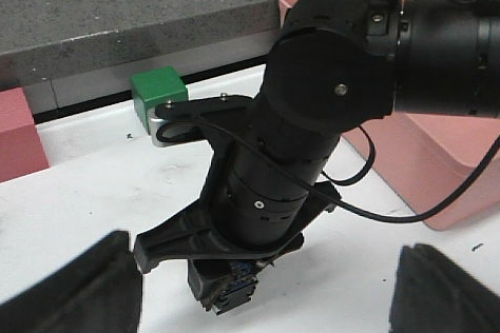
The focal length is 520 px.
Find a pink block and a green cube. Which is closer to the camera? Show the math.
Pink block: at (1, 140), depth ≈ 47.1 cm
Green cube: at (156, 87), depth ≈ 54.3 cm
Compare the depths: 47.1 < 54.3
Closer to the camera: pink block
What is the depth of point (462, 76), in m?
0.233
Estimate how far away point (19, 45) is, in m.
0.503
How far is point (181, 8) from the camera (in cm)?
57.5
